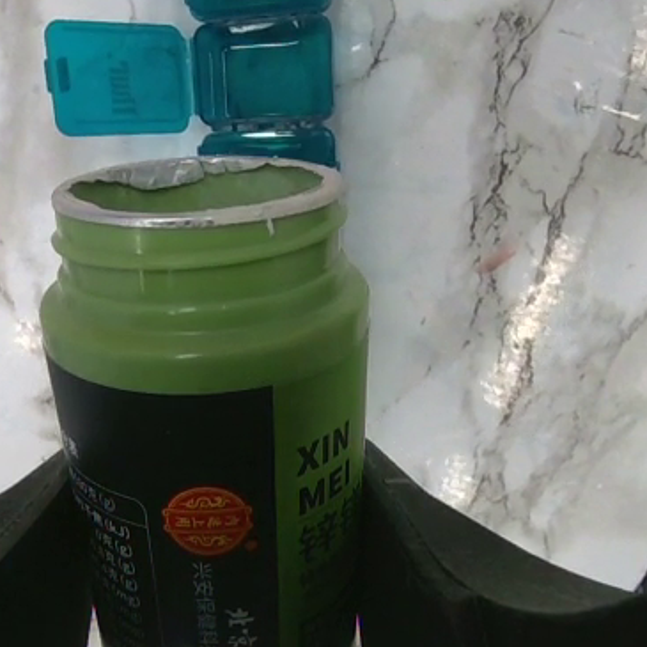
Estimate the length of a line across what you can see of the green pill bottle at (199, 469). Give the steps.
True size ≈ 4.3 cm
Edges: (73, 469), (360, 469)
Size in pixels = 360 - 73 = 287 px
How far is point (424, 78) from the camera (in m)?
0.204
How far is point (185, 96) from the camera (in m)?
0.194
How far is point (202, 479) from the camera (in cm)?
9.2
